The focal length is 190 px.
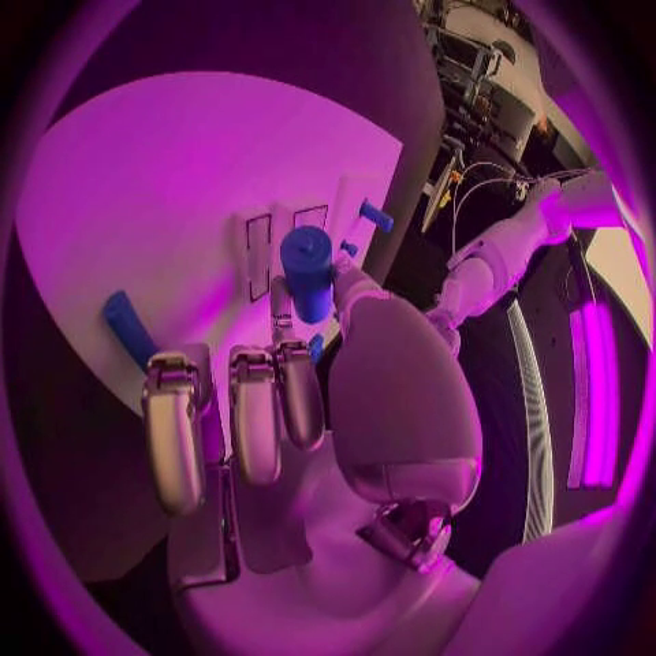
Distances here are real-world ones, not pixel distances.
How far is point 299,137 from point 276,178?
1.17 inches

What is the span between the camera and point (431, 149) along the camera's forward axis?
375 mm

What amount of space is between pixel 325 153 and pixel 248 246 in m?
0.093

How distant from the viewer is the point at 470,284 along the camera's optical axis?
0.862 feet

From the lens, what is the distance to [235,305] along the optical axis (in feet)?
0.456

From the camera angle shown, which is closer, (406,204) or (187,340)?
(187,340)

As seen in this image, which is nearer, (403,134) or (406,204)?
(403,134)

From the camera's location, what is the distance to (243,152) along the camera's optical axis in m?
0.081

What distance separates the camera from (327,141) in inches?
4.78

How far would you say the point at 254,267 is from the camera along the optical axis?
0.121 m

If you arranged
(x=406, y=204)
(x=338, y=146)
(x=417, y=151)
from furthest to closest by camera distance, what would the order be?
1. (x=406, y=204)
2. (x=417, y=151)
3. (x=338, y=146)

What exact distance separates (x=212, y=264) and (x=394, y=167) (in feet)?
0.970

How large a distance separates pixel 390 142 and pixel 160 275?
28.4cm

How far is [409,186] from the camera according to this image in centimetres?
37.4

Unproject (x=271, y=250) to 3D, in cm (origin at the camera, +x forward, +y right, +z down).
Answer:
(12.5, -3.8, -4.4)

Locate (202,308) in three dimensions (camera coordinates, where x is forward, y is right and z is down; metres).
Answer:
(0.112, -0.085, -0.010)

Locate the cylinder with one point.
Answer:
[306,271]

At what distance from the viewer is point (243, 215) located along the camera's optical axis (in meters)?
0.099
